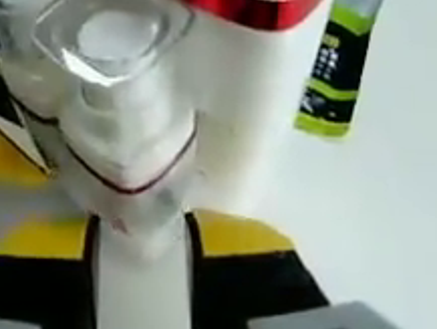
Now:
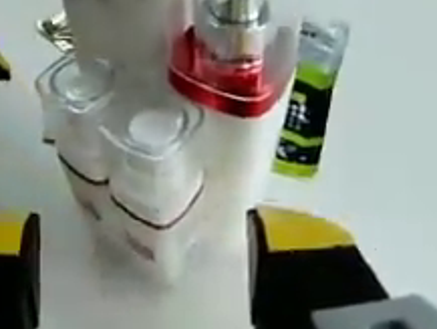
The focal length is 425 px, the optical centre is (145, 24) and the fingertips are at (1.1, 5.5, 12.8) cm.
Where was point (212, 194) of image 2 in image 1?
[210, 145]
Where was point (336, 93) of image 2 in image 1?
[372, 41]
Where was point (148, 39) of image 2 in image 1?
out of view
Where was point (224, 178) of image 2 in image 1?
[230, 122]
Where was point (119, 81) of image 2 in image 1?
out of view
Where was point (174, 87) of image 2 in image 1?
out of view
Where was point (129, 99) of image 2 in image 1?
out of view
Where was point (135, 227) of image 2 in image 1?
[98, 189]
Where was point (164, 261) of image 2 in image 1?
[138, 237]
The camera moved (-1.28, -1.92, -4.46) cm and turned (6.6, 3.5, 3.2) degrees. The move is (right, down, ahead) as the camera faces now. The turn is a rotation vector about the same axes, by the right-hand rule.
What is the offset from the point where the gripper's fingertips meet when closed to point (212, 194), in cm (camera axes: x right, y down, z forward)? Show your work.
In image 1: (210, 145)
Lens distortion: too large to triangulate
Depth ≈ 15.7 cm
Right of the camera ≈ 2.7 cm
Down from the camera ≈ 6.7 cm
From the fingertips = (right, down, depth) - fingertips = (2.7, 6.7, 15.7) - (1.1, 5.5, 12.8) = (1.6, 1.2, 2.9) cm
If I closed now, would that point be between the fingertips? no
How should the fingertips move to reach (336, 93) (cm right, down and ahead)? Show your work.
In image 1: (372, 41)
Lens distortion: too large to triangulate
Depth ≈ 27.9 cm
Right of the camera ≈ 13.6 cm
Down from the camera ≈ 4.9 cm
From the fingertips = (right, down, depth) - fingertips = (13.6, 4.9, 27.9) - (1.1, 5.5, 12.8) = (12.5, -0.6, 15.1) cm
If I closed now, would that point be between the fingertips? no
